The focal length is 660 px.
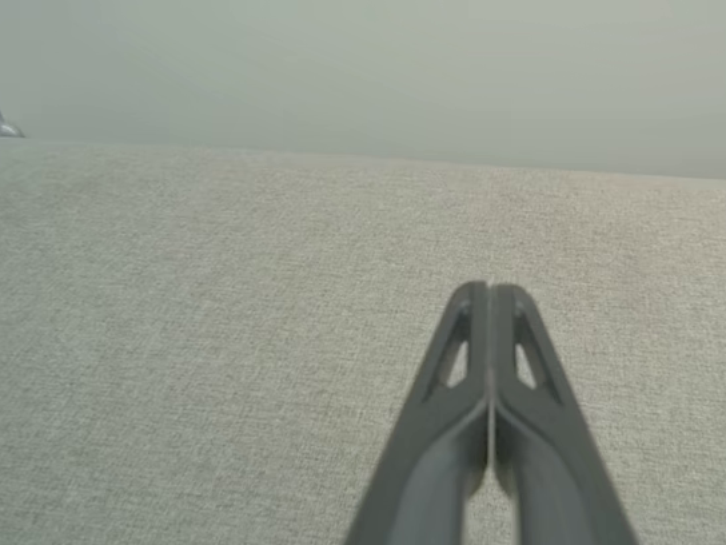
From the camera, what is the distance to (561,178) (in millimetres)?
453

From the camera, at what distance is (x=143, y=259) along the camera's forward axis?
1.296 ft

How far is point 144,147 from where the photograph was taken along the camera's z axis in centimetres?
54.7

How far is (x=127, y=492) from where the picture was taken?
0.904 ft

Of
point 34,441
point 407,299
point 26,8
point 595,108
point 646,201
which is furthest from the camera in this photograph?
point 26,8

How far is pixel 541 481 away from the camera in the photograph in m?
0.071

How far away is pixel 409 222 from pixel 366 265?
0.053m

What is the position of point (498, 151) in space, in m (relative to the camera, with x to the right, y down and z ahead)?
(0.144, -0.129, 0.682)

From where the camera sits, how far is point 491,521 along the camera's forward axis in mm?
241

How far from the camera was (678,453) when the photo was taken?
254 millimetres

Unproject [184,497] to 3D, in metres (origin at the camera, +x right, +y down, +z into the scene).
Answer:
(-0.067, 0.086, 0.270)

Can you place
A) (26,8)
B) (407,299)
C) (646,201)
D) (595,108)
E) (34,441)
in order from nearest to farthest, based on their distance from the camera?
(34,441) → (407,299) → (646,201) → (595,108) → (26,8)

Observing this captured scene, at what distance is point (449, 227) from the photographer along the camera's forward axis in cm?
40.0

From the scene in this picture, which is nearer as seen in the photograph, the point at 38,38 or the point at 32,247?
the point at 32,247

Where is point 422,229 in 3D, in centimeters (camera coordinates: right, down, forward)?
(3.7, -2.7, 39.9)

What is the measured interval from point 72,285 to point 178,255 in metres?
0.055

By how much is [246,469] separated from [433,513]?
0.720 feet

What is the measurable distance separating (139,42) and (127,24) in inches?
0.82

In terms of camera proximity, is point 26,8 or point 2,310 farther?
point 26,8

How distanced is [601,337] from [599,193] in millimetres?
157

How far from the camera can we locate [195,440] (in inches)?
11.40

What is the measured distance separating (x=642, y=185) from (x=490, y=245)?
0.145 m

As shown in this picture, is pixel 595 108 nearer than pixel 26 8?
Yes
